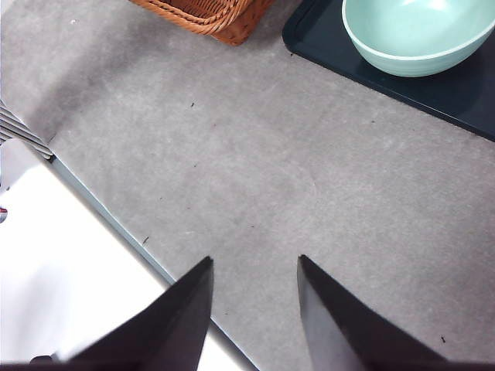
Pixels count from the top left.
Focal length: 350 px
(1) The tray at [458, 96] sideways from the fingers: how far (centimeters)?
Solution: 16.9 centimeters right
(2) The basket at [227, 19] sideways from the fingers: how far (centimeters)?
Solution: 2.5 centimeters left
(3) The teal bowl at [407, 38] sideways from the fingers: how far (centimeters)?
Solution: 14.1 centimeters right
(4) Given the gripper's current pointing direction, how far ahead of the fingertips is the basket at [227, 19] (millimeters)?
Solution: 261 millimeters
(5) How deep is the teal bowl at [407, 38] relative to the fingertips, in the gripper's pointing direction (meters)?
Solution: 0.245 meters
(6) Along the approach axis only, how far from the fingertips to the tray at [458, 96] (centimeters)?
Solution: 19.2 centimeters
